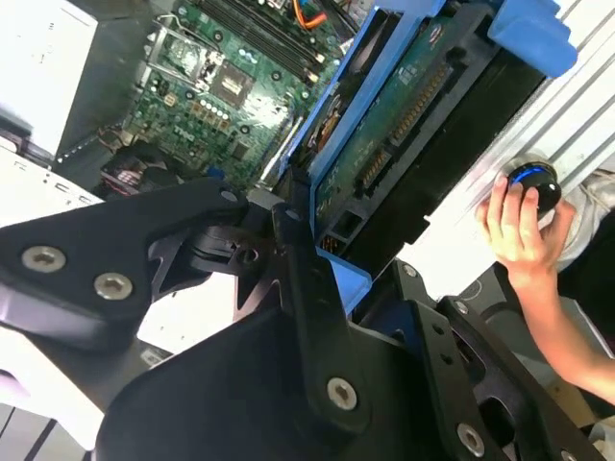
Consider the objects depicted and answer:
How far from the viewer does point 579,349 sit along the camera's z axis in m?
0.621

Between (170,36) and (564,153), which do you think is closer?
(170,36)

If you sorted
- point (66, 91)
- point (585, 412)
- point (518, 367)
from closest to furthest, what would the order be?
point (518, 367)
point (66, 91)
point (585, 412)

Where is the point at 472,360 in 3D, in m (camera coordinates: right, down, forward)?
(0.047, 0.037, 0.107)

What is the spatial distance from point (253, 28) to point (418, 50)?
0.339 m

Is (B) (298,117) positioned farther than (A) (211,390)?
Yes

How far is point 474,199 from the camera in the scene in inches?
20.57

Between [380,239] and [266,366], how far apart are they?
0.065 m

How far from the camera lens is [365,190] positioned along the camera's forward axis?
117mm

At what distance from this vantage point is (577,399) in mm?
1820

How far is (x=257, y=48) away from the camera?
0.412 metres

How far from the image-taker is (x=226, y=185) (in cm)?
11.4

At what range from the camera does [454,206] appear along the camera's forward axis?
1.735 ft

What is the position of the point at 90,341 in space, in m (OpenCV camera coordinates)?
(-0.036, 0.019, 0.062)

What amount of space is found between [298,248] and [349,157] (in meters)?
0.049

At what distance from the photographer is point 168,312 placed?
0.659 meters

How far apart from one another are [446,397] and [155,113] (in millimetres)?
471

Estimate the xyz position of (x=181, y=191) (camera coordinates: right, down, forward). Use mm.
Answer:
(-32, -10, 99)

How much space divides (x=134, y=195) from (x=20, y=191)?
0.344 metres

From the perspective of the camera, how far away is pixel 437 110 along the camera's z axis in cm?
10.3

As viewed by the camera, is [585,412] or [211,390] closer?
[211,390]

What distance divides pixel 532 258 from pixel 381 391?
0.493 m

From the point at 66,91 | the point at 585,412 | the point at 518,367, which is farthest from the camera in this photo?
the point at 585,412
